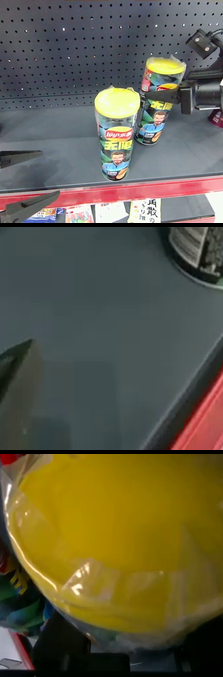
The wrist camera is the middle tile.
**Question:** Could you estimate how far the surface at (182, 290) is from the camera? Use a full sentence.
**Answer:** The camera is separated from the surface at (182, 290) by 24.6 cm.

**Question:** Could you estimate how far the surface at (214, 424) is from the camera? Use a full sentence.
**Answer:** The camera is separated from the surface at (214, 424) by 21.9 cm.

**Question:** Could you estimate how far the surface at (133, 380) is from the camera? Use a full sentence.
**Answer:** The camera is separated from the surface at (133, 380) by 21.7 cm.

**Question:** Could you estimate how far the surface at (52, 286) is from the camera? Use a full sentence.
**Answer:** The camera is separated from the surface at (52, 286) by 24.9 cm.

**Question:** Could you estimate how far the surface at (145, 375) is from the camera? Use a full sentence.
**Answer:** The camera is separated from the surface at (145, 375) by 21.8 cm.

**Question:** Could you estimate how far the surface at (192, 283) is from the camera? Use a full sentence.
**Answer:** The camera is separated from the surface at (192, 283) by 24.8 cm.

